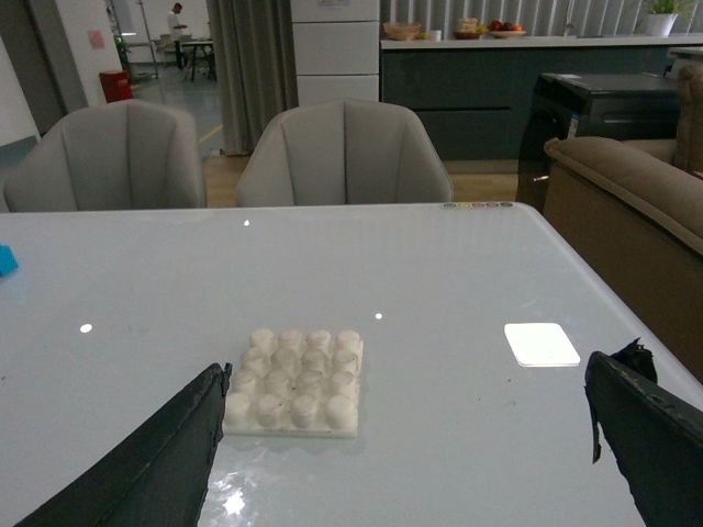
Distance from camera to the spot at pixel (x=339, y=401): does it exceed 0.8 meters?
No
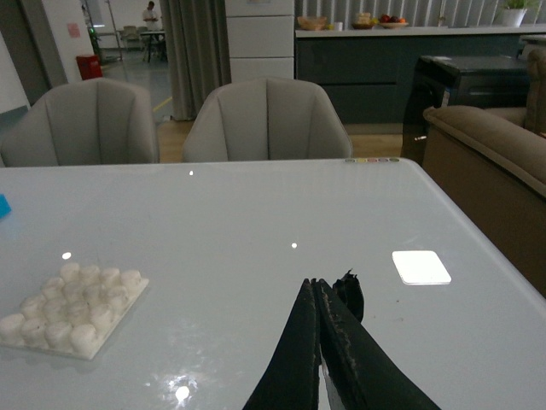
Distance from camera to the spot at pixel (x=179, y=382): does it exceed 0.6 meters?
No
